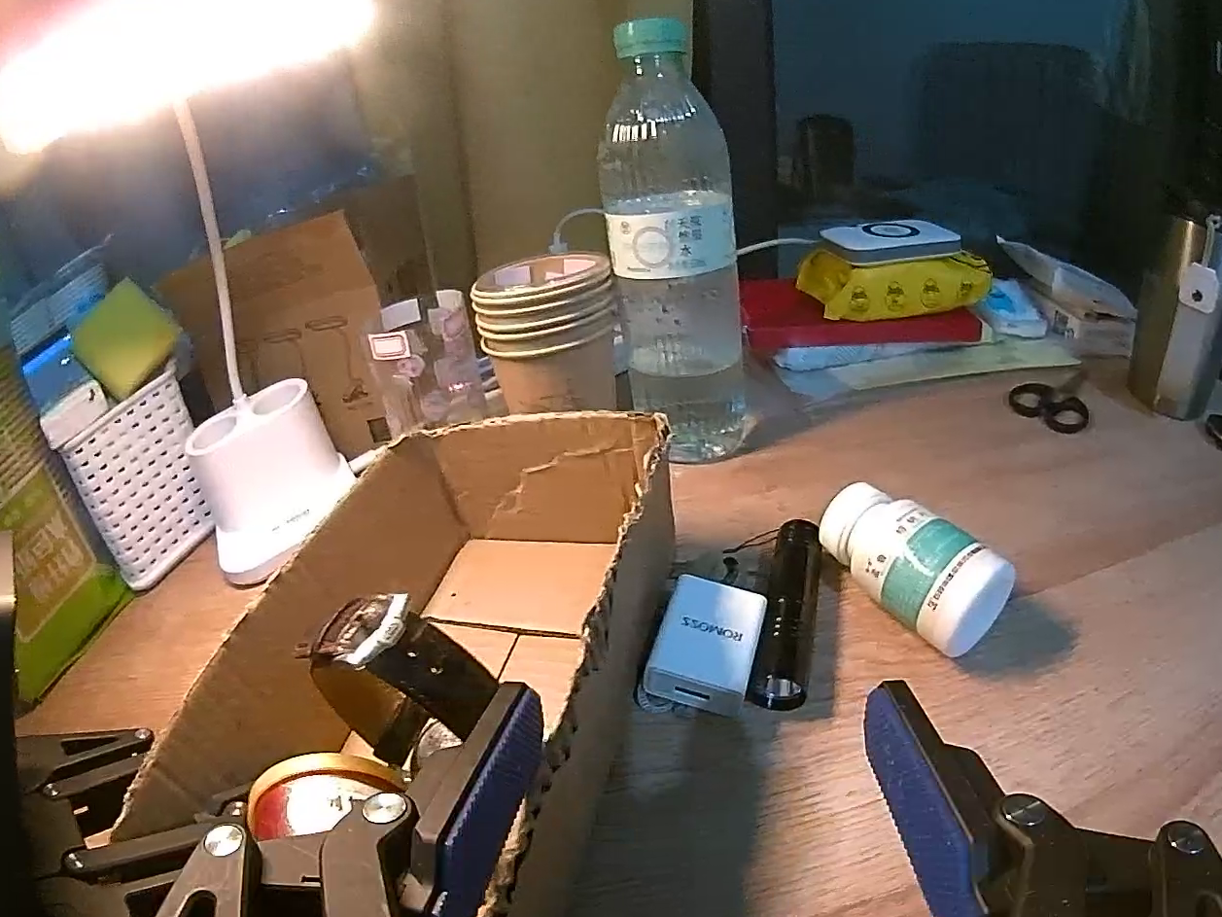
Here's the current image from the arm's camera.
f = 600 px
Which direction, as seen by the camera, would carry the steel tumbler away from the black flashlight rather than toward it: right or left? Format: JSON
Answer:
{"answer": "right"}
Quick one: tapping the white power bank to move it nearer the steel tumbler. left or right side, as seen in the image? Format: JSON
Answer:
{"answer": "left"}
Which is nearer to bumping into the top border of the picture: the white power bank or the steel tumbler? Format: JSON
Answer:
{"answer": "the steel tumbler"}
